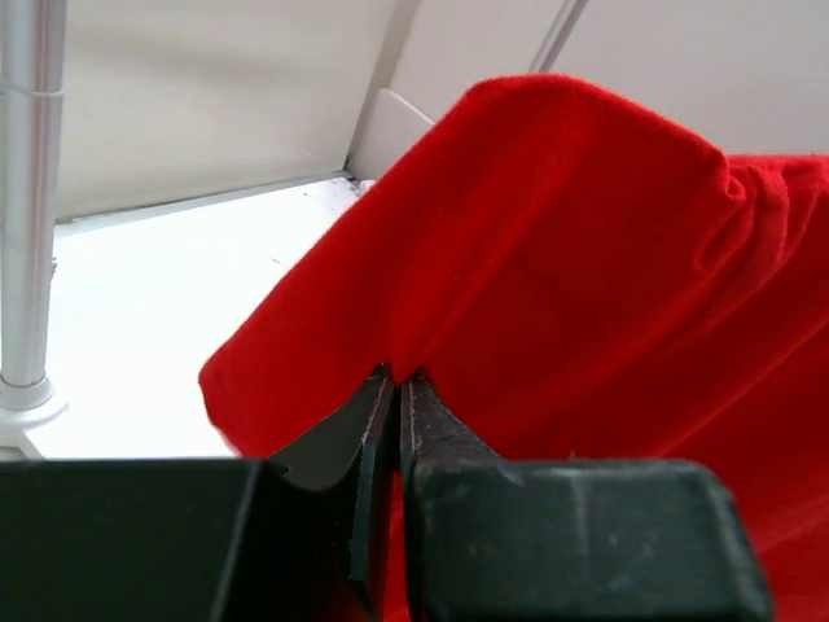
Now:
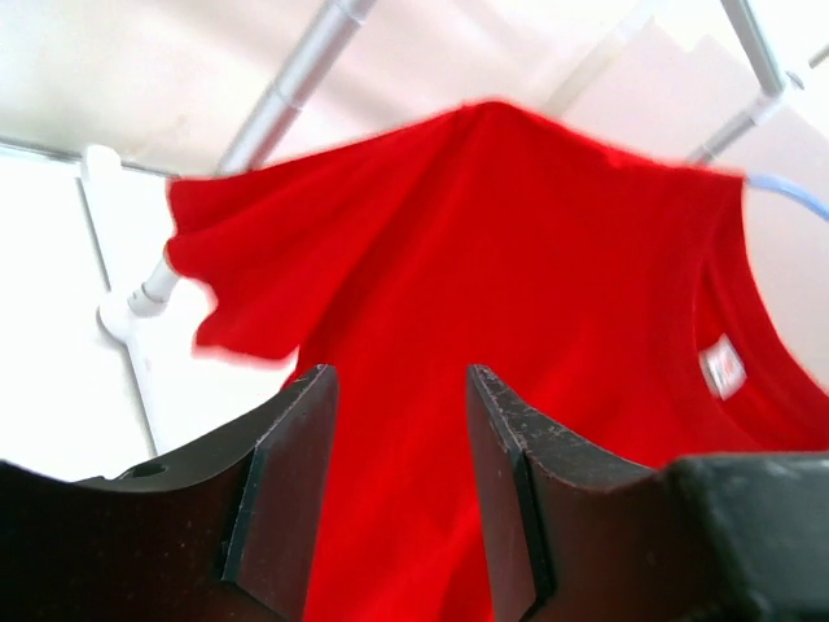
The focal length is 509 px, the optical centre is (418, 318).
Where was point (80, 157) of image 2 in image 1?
out of view
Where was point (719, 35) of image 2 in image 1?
out of view
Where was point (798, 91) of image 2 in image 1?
out of view
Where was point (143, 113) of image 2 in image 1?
out of view
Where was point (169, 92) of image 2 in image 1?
out of view
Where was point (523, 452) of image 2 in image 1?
on the gripper
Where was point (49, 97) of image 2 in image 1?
out of view
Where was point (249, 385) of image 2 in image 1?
[188, 427]
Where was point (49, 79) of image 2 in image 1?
out of view
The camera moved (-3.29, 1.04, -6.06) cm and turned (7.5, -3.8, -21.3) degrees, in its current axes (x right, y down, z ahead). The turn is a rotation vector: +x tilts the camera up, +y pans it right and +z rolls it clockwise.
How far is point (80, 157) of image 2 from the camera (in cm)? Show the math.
Same point in image 1: out of view, so can't triangulate
Depth by eye: about 50.5 cm
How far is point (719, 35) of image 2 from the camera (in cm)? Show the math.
Same point in image 1: out of view, so can't triangulate
Depth by eye: about 69.8 cm
